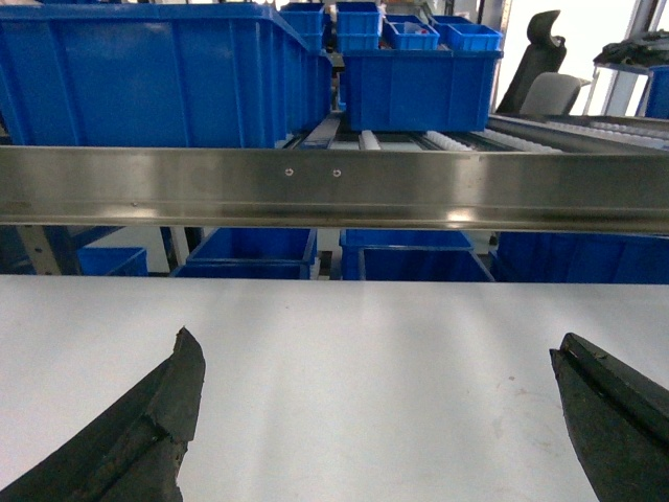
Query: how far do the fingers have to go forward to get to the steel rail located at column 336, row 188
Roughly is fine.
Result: Close to 42 cm.
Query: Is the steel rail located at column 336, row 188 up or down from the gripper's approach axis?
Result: It's down in the gripper's frame.
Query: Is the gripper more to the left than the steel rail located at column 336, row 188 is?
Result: No.
